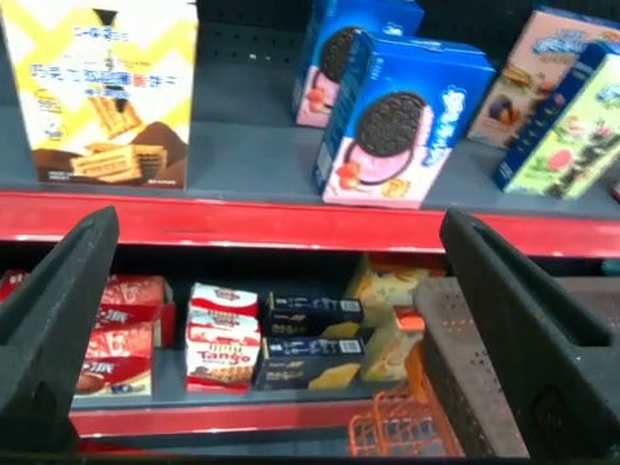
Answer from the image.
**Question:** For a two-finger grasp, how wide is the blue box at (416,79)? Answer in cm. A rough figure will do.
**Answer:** The blue box at (416,79) is roughly 11 cm across.

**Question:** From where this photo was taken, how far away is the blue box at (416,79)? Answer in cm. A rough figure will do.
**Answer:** From the viewpoint of this photo, the blue box at (416,79) is 31 cm away.

